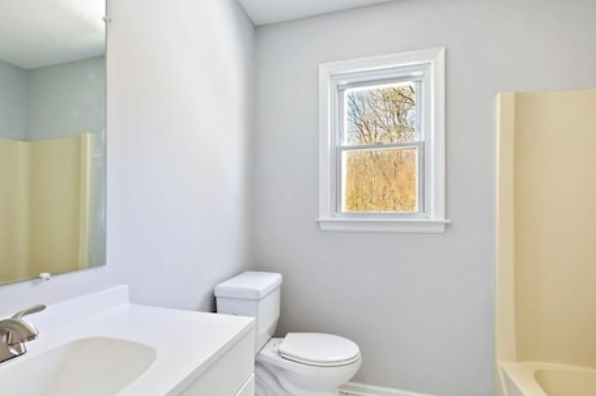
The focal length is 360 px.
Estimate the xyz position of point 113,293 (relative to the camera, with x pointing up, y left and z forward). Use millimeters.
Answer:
(-309, 600, 1070)

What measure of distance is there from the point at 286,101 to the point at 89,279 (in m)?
1.72

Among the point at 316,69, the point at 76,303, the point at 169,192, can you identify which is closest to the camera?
the point at 76,303

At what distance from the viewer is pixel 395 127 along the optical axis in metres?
2.32

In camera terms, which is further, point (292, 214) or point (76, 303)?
point (292, 214)

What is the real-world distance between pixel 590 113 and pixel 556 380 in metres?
1.34

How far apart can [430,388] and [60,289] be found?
204 centimetres

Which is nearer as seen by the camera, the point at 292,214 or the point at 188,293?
the point at 188,293

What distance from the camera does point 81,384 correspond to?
0.75 meters

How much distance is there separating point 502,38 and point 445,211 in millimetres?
974

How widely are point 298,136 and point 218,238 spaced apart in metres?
0.88

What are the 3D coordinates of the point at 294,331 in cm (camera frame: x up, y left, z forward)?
(-87, 3, 227)

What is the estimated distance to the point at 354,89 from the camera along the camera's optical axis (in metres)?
2.40

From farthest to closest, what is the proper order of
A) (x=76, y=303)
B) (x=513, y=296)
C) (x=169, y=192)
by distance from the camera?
(x=513, y=296)
(x=169, y=192)
(x=76, y=303)

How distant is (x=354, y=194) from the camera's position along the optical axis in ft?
7.64

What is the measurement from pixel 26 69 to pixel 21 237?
0.44m

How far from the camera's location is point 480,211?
2.09 meters

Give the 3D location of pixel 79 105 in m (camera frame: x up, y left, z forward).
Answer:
(0.28, 0.66, 1.03)

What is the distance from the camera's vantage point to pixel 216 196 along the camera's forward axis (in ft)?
6.12

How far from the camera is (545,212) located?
6.60 ft

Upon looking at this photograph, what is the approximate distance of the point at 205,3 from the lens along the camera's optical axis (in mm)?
1799

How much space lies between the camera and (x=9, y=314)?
0.77 m
